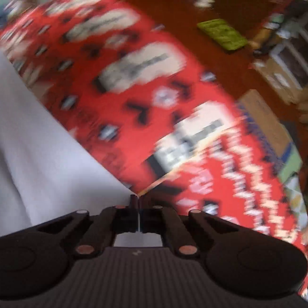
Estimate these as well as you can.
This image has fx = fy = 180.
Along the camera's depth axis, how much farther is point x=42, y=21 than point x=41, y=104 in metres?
0.033 metres
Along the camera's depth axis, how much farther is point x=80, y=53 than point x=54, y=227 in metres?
0.149 metres
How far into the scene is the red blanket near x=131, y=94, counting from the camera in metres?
0.216 metres
